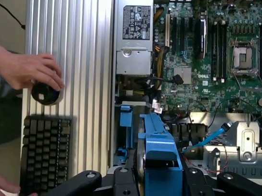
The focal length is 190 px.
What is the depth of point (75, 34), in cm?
53.2
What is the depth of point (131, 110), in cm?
36.5
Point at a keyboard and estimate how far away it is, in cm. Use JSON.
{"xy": [45, 150], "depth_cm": 48.6}
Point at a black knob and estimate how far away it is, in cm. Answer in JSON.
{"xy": [46, 94], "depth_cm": 47.5}
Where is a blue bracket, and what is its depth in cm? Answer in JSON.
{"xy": [160, 150], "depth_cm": 10.3}
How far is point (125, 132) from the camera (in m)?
0.41
